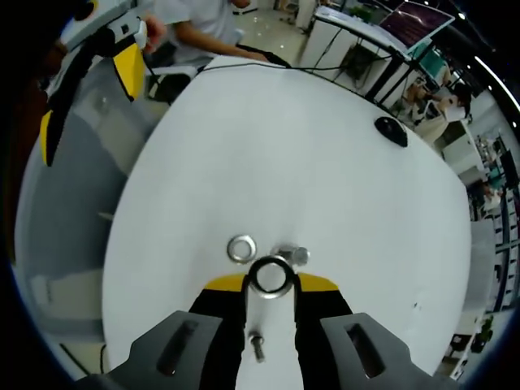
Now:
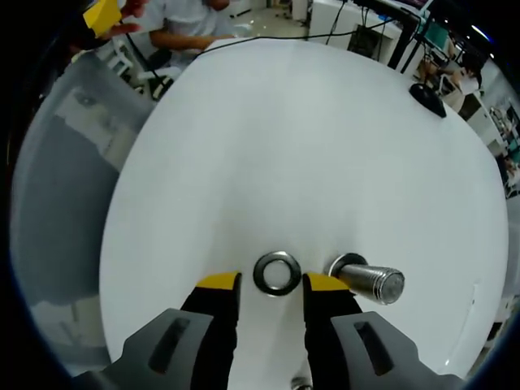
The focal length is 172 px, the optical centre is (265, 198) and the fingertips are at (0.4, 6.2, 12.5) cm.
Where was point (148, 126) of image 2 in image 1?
[156, 136]
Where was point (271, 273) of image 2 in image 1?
[238, 249]
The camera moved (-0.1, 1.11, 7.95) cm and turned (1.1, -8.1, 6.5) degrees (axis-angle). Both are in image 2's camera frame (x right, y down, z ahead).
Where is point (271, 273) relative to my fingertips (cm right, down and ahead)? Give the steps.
Match in image 1: (238, 249)
Lens distortion: small
Corrected for the turn = (238, 249) rotated by (-1.1, 8.1, -6.5) degrees = (268, 253)
Shift in y = 253 - 273 = -20 px
Pixels from centre = 253 - 198 = 55 px
Depth = (focal length * move down - pixels from centre * move ahead) / shift = (172 * 1.11 - 55 * 7.95) / (-20) = (190.92 - 437.25) / (-20) = -246.33 / (-20) = 12.3 cm
Right of the camera ~ 0.5 cm
Down from the camera ~ 5.7 cm
Offset = (right, down, depth) - fingertips = (0.5, 5.7, 12.3) - (0.4, 6.2, 12.5) = (0.1, -0.5, -0.2) cm
Would closing now pinch that exact spot? yes
